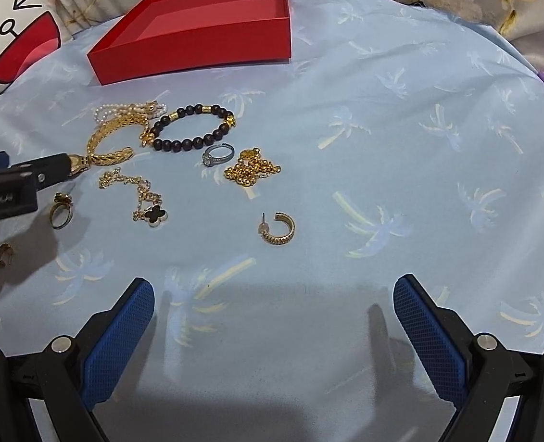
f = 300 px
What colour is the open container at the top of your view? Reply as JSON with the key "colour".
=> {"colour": "red"}
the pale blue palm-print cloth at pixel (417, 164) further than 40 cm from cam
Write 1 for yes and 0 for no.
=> 0
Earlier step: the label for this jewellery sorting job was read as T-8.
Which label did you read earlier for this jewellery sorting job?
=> The label read earlier was T-8.
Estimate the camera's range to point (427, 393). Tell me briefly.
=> The depth of point (427, 393) is 10.1 cm.
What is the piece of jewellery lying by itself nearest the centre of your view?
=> It is a gold-coloured hoop earring.
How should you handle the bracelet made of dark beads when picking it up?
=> Grip it gently by a few beads and lift it slowly so the string isn't stretched or snapped.
